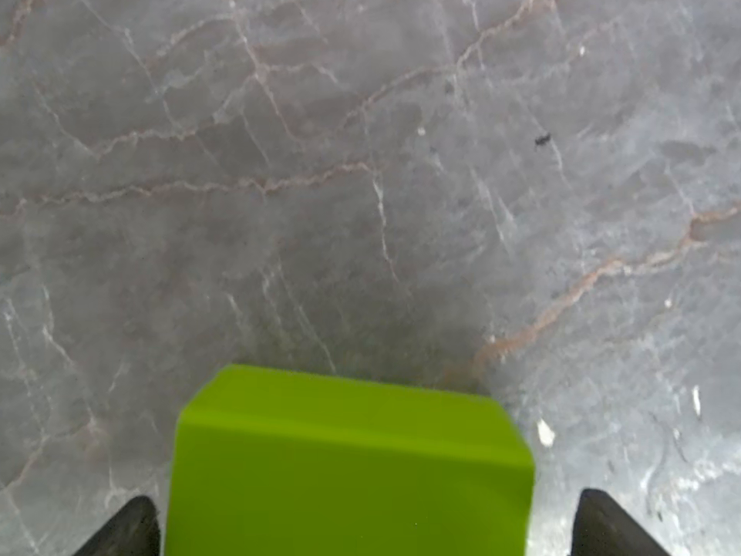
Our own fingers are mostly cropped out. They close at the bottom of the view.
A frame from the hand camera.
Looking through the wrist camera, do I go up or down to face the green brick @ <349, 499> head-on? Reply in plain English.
Judging by the wrist camera, the tool tip reaches alignment with the green brick @ <349, 499> by moving up.
